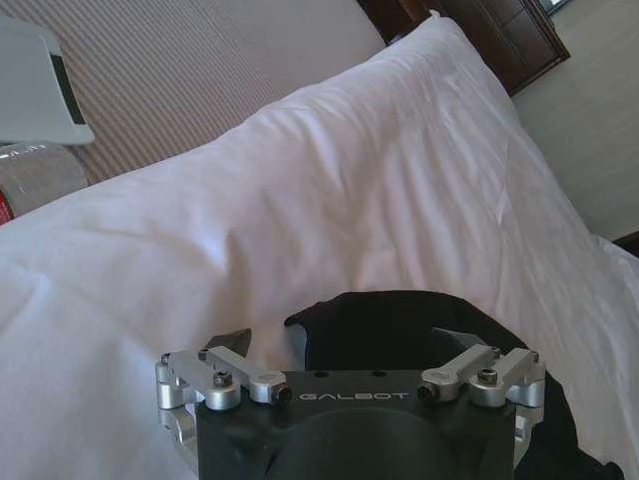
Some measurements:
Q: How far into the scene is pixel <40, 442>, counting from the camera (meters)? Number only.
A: 0.134
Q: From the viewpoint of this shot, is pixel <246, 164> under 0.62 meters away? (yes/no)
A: yes
